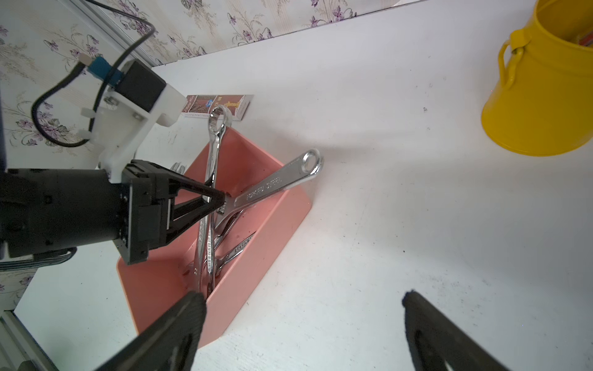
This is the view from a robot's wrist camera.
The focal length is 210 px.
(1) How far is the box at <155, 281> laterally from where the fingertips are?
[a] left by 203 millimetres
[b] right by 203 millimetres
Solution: a
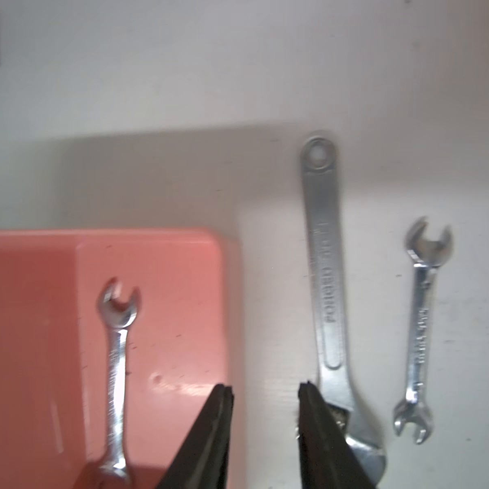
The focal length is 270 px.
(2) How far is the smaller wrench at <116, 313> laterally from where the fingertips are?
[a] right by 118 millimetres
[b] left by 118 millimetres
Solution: b
